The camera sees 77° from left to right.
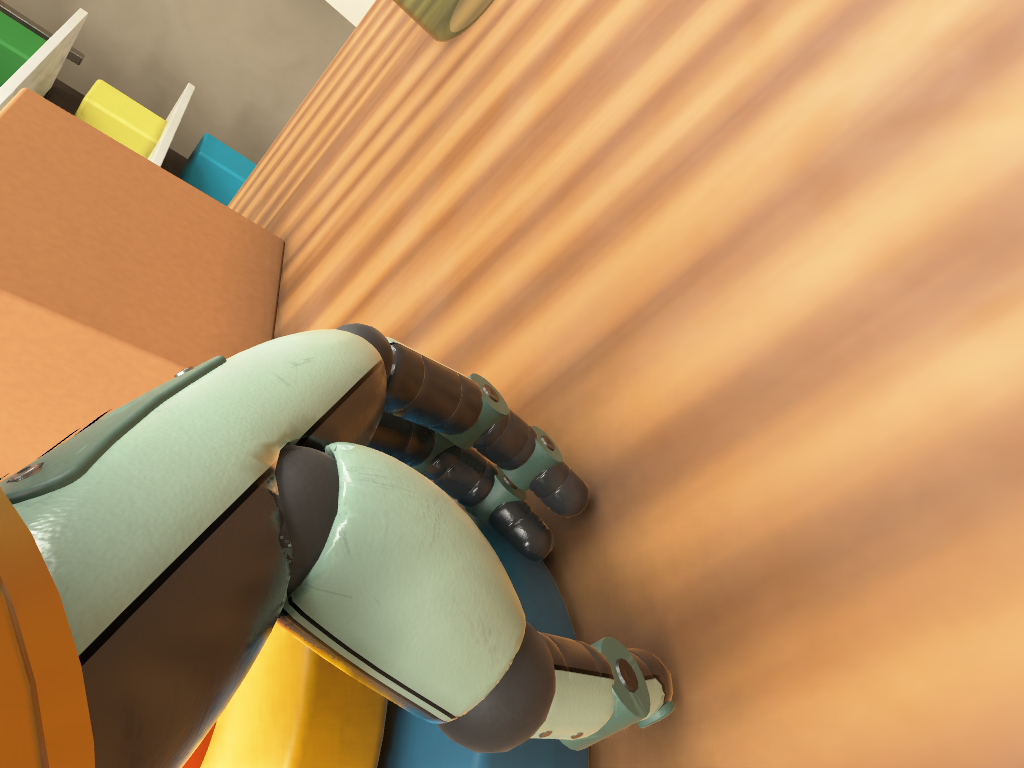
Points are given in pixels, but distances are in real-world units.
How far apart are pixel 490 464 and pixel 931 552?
0.097m

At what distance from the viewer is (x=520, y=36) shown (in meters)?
0.336

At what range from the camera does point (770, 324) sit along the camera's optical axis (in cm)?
15.2

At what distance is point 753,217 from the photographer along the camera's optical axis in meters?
0.170

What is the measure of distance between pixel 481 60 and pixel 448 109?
0.032 meters

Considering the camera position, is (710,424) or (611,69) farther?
(611,69)

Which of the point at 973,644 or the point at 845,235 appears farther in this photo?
the point at 845,235

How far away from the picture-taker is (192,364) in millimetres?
356

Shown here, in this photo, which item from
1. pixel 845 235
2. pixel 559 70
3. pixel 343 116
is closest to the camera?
pixel 845 235

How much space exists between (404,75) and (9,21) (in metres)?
3.373

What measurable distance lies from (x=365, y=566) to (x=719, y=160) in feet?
0.535

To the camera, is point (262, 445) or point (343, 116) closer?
point (262, 445)

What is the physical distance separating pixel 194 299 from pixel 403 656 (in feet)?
1.209

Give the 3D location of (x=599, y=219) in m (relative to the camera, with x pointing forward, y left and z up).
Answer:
(0.219, -0.030, 0.056)

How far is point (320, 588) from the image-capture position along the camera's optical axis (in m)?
0.074

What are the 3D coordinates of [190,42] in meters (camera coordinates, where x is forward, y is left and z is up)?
(3.899, 1.955, 2.077)

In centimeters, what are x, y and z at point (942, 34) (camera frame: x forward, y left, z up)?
(15.2, -10.2, 8.3)

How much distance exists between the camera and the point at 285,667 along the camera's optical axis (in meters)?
0.122

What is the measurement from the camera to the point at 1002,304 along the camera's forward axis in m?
0.118

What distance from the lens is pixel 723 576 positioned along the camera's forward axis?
134mm

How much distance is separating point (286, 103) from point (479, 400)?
4735 millimetres

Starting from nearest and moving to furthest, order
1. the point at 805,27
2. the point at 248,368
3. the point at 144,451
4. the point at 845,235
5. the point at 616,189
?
the point at 144,451 < the point at 248,368 < the point at 845,235 < the point at 805,27 < the point at 616,189

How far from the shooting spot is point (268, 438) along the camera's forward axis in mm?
76
